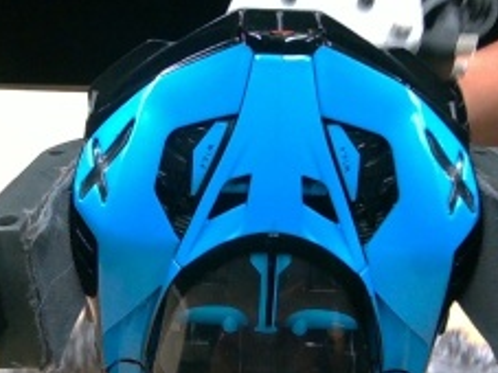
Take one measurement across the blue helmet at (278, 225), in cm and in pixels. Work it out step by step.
Actual span ≈ 6.8 cm
Edge pixels: (73, 225), (477, 225)
Span in the image = 477 - 73 = 404 px
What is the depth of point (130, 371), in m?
0.08
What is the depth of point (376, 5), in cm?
13.5
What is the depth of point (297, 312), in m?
0.08
